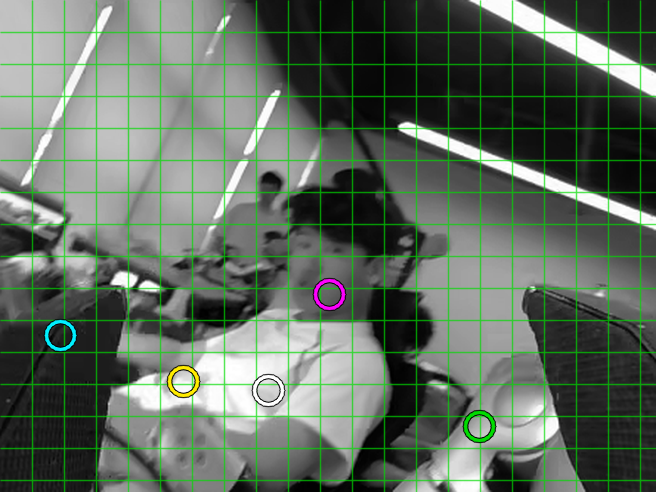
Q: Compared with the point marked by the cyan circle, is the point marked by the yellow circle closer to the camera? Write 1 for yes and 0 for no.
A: 0
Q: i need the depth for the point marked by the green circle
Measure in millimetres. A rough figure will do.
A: 378
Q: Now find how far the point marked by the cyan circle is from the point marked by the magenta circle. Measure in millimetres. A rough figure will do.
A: 982
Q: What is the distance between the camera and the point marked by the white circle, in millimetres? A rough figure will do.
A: 953
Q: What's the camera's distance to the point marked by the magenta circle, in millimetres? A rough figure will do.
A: 1051
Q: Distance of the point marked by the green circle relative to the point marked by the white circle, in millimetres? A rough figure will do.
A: 620
